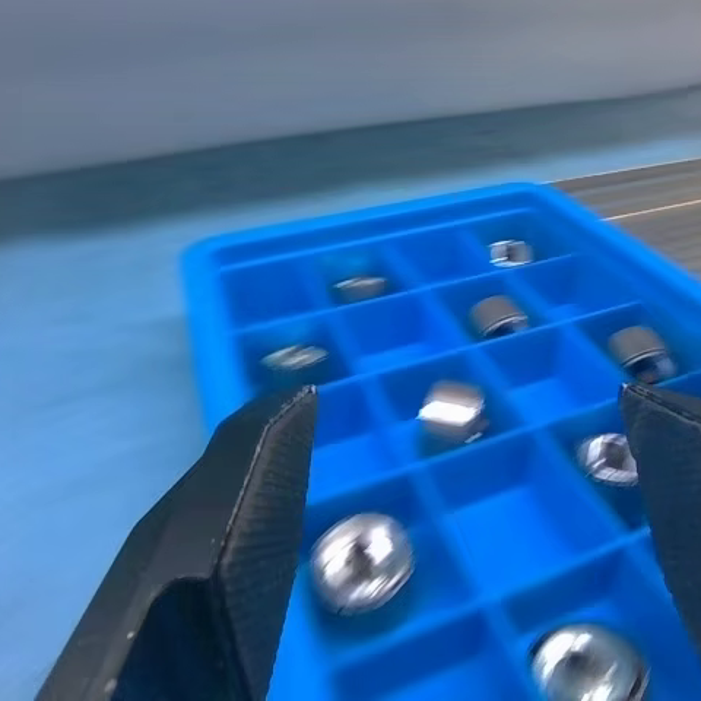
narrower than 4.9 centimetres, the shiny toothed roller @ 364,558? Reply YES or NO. YES
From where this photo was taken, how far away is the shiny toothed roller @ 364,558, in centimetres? ~19.1 centimetres
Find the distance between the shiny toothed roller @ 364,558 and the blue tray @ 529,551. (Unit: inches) ~2.5 inches
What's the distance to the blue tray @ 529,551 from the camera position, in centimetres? ~21.1 centimetres
